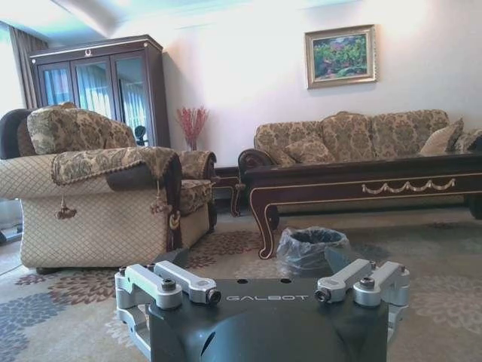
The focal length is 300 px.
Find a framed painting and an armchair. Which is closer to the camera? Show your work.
Framed painting: pixel (340, 54), depth: about 344.7 cm
Armchair: pixel (117, 205), depth: about 159.2 cm
Compare the depths: 159.2 < 344.7
Closer: armchair
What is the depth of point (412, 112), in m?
3.15
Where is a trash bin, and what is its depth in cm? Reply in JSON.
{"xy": [300, 253], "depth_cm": 102.5}
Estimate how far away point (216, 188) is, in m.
2.96
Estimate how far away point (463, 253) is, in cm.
150.7
